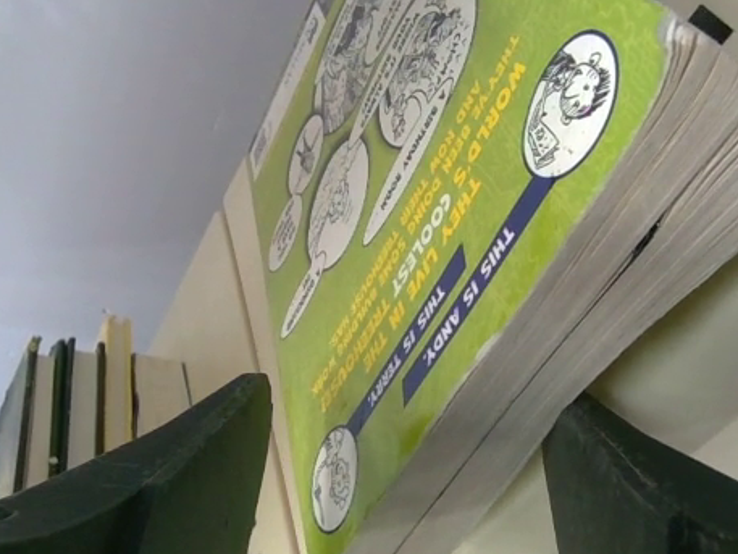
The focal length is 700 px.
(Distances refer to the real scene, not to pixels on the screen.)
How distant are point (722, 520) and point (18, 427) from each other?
32.0cm

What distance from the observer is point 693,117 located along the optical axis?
0.093 meters

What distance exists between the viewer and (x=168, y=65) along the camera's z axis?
452 millimetres

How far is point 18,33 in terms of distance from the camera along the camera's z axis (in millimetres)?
423

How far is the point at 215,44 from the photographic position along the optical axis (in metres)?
0.450

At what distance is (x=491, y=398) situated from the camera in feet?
0.381

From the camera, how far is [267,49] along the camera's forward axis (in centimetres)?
45.8

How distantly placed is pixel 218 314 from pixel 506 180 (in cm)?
26.0

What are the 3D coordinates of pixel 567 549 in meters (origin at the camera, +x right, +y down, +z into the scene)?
(0.036, 0.049, 0.121)

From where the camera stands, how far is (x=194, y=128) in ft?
1.591

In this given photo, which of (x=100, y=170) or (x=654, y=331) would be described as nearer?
(x=654, y=331)

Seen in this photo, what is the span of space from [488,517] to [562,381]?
58 millimetres

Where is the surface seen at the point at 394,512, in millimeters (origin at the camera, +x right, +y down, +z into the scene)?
(5, 45, 131)

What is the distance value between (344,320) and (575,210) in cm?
7.1

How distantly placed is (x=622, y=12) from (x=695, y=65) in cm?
1.6

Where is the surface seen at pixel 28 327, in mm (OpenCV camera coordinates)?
(-269, 40, 570)

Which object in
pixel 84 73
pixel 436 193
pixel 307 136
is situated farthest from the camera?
pixel 84 73

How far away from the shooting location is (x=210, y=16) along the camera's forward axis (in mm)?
438

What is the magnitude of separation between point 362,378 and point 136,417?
239mm

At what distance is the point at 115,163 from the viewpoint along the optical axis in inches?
19.31

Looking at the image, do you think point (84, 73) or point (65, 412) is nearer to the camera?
point (65, 412)

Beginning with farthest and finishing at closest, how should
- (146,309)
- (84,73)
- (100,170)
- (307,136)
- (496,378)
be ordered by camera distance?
(146,309)
(100,170)
(84,73)
(307,136)
(496,378)

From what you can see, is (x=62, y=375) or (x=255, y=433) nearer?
(x=255, y=433)
